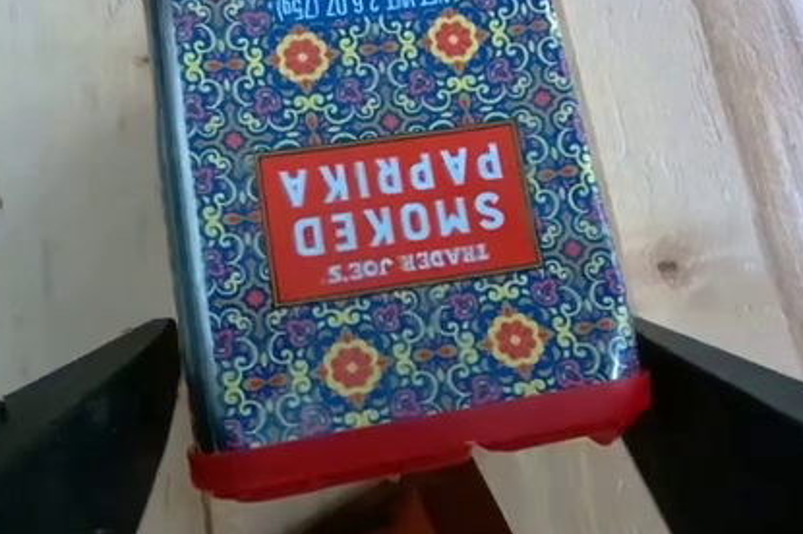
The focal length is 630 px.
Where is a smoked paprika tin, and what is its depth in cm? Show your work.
Location: (407, 324)
Edges: (167, 215), (590, 166)
Size in pixels = √((590 - 167)² + (215 - 166)²) = 426 px
True size ≈ 5.3 cm
Depth = focal length · true size / size in pixels = 630 · 5.3 / 426 = 7.8 cm
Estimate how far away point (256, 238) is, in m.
0.08
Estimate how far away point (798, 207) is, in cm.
14.1
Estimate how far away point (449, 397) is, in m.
0.07
